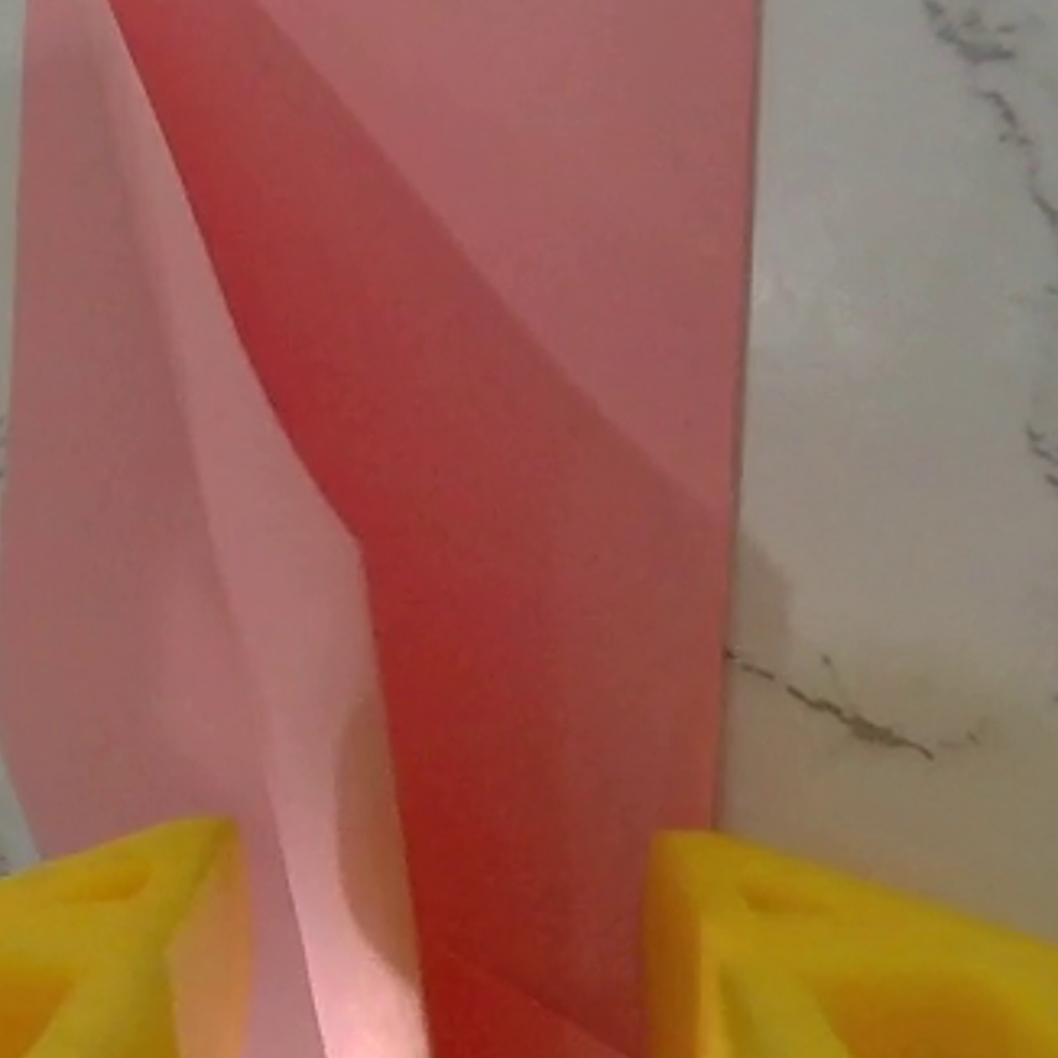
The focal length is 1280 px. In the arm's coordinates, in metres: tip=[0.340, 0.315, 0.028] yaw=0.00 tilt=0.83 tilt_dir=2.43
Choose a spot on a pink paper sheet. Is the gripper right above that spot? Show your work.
Pink paper sheet: pixel (446, 37)
Where the gripper would land: (552, 851)
Gap right in the picture ≈ -0.010 m
Gap up in the picture ≈ 0.069 m
Picture right, in the arm's axes = (cos(yaw), sin(yaw)) = (cos(0.00), sin(0.00)) = (1.000, 0.000)
Picture up, in the arm's axes = (-sin(yaw), cos(yaw)) = (0.000, 1.000)
Move = gap right × picture right + gap up × picture up = -0.010 × (1.000, 0.000) + 0.069 × (0.000, 1.000) = (-0.010, 0.069) m
New position = tip + move = (0.340, 0.315) + (-0.010, 0.069) = (0.330, 0.384) m
Distance to move = √((-0.010)² + 0.069²) = 0.070 m
Lined up (within 0.02 m)? 0.070 ≥ 0.02, so no
